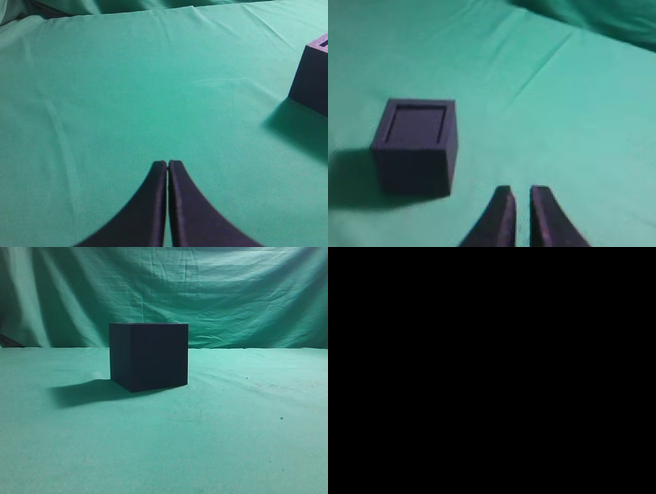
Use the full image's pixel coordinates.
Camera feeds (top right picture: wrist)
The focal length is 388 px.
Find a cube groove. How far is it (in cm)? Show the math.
Location: (412, 158)
Endpoints: (412, 197), (415, 99)
Size in pixels = sqrt((415 - 412)**2 + (197 - 99)**2) = 98 px
True size ~ 11.9 cm
Distance from the camera = focal length * true size / size in pixels = 388 * 11.9 / 98 = 47.1 cm
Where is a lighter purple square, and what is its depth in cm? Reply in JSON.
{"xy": [416, 125], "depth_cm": 45.6}
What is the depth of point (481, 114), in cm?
59.2
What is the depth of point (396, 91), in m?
0.62
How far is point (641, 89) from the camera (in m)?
0.66
